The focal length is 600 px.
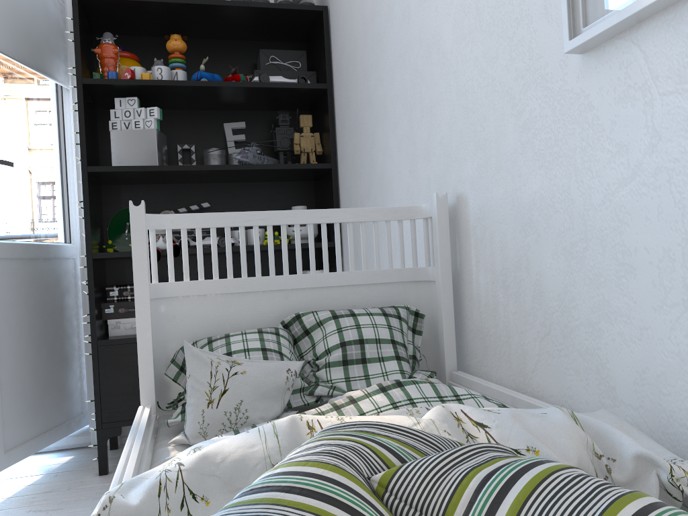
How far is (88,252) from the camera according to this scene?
2.06 m

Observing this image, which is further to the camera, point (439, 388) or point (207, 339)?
point (207, 339)

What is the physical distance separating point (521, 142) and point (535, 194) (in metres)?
0.10

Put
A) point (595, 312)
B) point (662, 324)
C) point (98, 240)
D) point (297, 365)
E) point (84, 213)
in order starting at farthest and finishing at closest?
point (98, 240) → point (84, 213) → point (297, 365) → point (595, 312) → point (662, 324)

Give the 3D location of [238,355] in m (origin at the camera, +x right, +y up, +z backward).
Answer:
(-0.20, -0.17, -1.13)

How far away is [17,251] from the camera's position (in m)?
2.10

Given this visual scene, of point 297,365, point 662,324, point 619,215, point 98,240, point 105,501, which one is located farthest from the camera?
point 98,240

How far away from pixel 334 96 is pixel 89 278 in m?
1.12

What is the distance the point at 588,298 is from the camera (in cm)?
90

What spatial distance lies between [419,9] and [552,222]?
2.45 ft

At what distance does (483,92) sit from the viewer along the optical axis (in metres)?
1.17

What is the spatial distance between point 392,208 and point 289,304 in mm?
328

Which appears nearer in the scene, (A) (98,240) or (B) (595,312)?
(B) (595,312)

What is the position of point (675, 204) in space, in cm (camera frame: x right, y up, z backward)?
(41, 7, -73)

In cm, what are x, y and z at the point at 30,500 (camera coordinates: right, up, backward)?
(-98, -74, -186)

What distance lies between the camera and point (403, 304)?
4.60ft

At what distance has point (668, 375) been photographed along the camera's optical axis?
0.76 m

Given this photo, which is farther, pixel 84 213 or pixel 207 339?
pixel 84 213

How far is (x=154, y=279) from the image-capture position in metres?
1.25

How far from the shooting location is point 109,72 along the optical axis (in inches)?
82.7

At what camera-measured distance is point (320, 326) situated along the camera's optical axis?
1.24m

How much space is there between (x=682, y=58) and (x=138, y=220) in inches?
36.2

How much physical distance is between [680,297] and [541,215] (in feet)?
1.02
